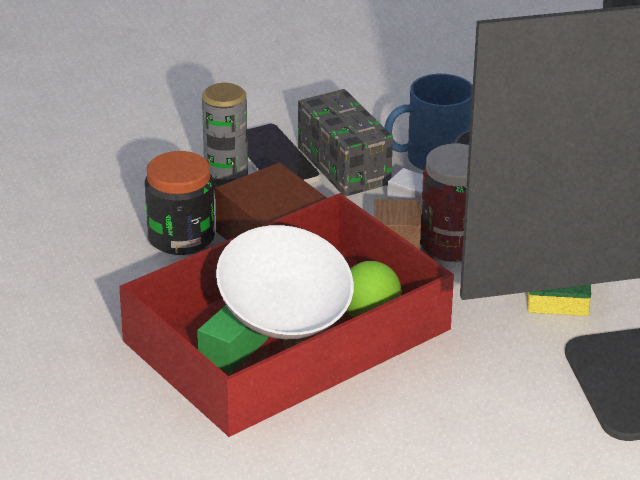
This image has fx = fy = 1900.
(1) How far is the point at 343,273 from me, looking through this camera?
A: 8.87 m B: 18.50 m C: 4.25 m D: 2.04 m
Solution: D
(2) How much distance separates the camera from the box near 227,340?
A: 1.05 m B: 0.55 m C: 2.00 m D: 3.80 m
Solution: C
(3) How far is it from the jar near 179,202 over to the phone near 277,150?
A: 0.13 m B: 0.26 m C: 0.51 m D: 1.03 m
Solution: B
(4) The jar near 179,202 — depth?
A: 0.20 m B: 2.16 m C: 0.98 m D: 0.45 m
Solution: B
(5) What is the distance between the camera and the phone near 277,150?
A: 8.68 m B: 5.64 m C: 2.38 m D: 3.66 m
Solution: C
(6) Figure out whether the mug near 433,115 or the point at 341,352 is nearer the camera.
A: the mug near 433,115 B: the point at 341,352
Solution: B
